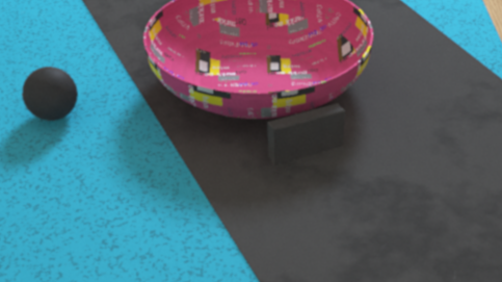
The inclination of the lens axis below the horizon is 36 degrees.
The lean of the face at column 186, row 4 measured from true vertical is 8 degrees.
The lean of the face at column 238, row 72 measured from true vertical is 90 degrees.
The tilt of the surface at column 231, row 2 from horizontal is 67 degrees.
